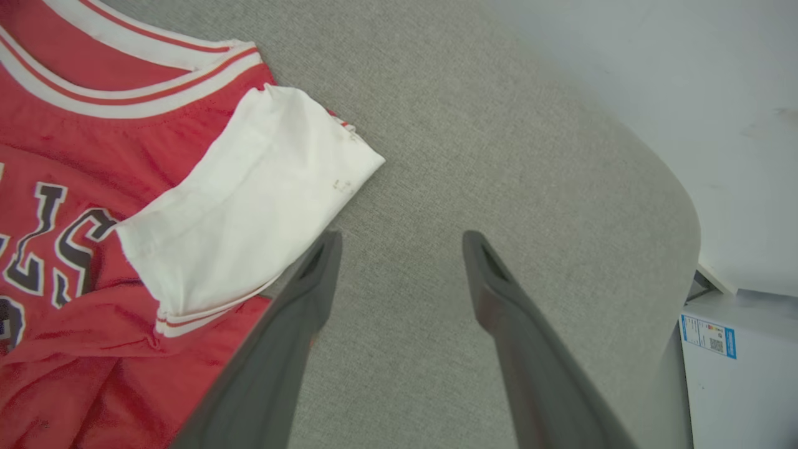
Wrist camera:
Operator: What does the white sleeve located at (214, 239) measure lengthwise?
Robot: around 13.6 cm
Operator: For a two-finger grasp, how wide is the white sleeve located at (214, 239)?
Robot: around 8.1 cm
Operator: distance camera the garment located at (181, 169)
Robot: around 18.0 cm
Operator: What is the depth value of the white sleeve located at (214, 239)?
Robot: around 16.6 cm
